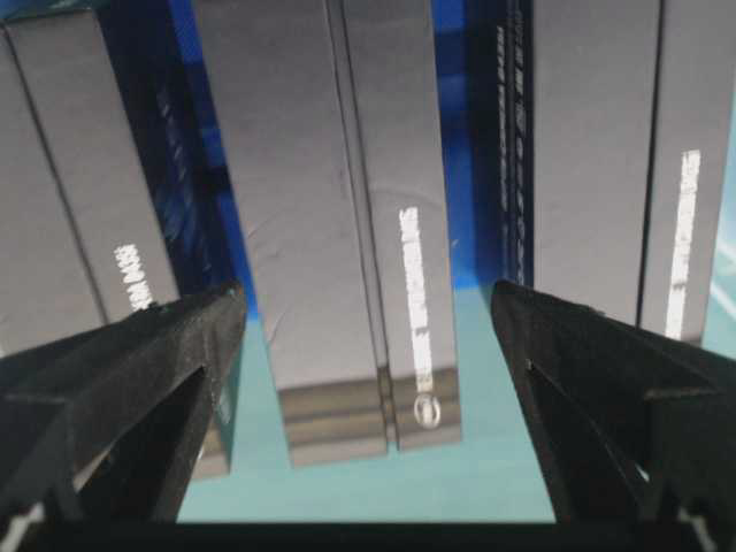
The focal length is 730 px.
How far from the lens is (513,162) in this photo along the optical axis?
0.216 m

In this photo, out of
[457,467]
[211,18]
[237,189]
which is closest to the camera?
[211,18]

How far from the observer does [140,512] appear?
0.400ft

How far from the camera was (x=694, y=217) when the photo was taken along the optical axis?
0.207 metres

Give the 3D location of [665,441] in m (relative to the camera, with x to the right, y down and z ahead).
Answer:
(0.038, 0.021, 0.089)

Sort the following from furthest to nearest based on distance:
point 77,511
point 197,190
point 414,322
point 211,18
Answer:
1. point 197,190
2. point 414,322
3. point 211,18
4. point 77,511

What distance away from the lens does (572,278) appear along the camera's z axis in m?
0.213

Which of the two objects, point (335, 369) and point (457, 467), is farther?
point (457, 467)

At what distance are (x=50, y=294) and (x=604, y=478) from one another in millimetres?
154

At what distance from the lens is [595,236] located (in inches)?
8.15

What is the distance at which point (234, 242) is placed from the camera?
0.297 metres

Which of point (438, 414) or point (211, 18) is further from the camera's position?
point (438, 414)

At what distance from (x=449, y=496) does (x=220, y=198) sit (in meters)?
0.205

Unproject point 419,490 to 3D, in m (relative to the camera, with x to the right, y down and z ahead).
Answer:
(0.033, 0.116, 0.384)

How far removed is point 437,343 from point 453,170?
3.89 inches

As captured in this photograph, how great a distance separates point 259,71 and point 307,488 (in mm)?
261

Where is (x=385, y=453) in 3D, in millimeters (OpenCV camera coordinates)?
(10, 59, 237)

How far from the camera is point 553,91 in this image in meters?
0.186

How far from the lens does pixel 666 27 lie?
180 millimetres

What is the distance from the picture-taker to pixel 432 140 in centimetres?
19.0

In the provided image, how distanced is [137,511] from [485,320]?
0.225 m

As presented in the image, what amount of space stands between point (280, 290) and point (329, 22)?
0.074 metres

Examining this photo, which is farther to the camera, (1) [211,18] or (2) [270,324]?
(2) [270,324]
